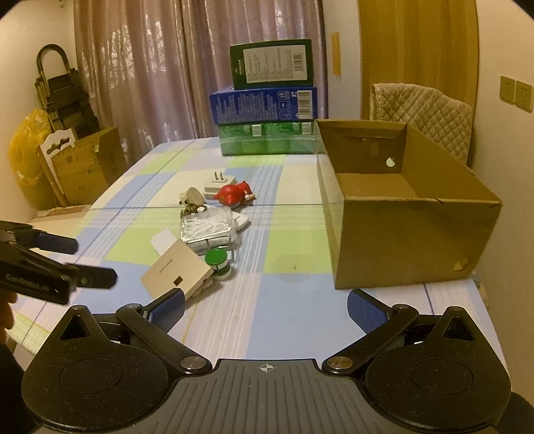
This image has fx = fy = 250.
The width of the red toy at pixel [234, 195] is 4.3 cm.
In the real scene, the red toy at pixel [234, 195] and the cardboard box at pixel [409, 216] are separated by 31.1 cm, point to point.
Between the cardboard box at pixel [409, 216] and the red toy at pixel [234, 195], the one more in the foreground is the cardboard box.
